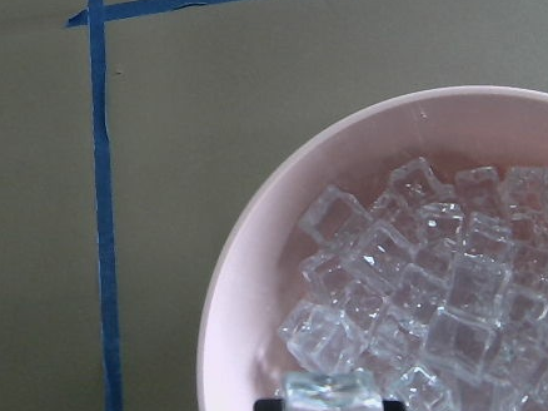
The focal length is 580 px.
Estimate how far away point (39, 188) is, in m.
0.34
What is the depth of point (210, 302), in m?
0.21
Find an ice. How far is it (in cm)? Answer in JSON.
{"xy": [347, 397], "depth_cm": 14.1}
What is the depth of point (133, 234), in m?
0.33
